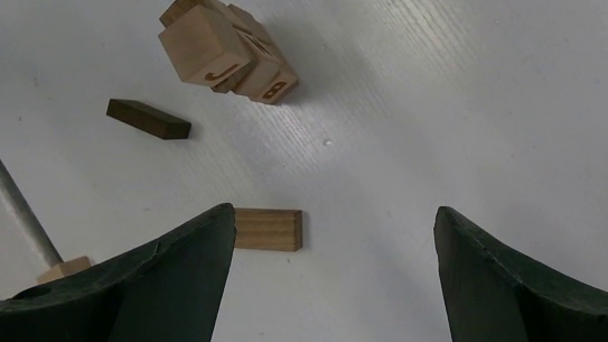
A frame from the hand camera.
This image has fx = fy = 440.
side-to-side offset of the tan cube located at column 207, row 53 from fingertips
0.068 m left

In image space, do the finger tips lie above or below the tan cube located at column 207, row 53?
below

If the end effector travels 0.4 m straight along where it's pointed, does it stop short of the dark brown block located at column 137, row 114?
no

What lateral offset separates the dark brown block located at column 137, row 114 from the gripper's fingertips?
0.163 m left

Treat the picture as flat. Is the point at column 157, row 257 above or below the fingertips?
below

